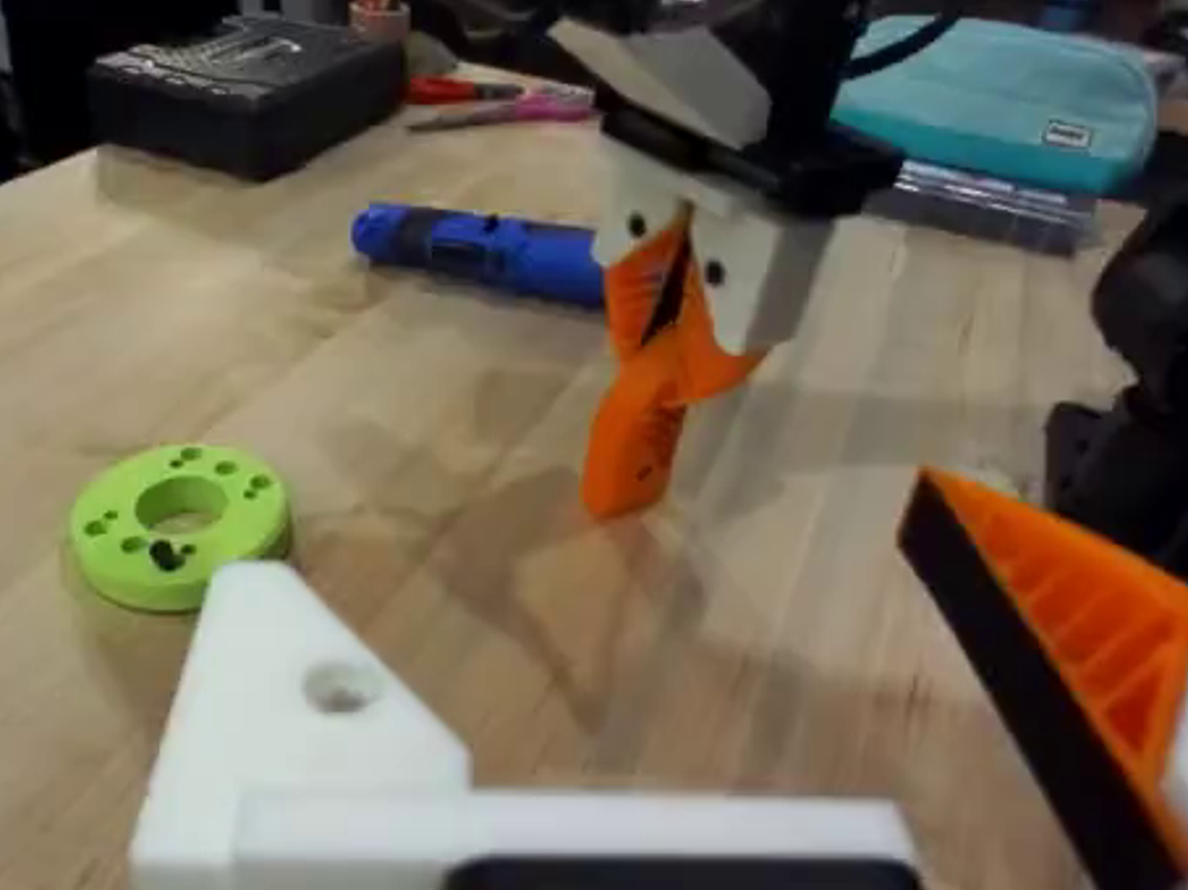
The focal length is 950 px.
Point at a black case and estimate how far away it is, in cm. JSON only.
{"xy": [244, 90], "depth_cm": 70.4}
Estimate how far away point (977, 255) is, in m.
0.703
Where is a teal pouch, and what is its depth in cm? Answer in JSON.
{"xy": [998, 98], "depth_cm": 72.3}
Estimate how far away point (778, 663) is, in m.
0.378
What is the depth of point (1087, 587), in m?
0.130
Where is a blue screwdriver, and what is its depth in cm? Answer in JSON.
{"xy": [480, 247], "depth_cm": 59.3}
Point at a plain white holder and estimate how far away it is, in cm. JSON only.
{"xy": [302, 739], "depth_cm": 9.6}
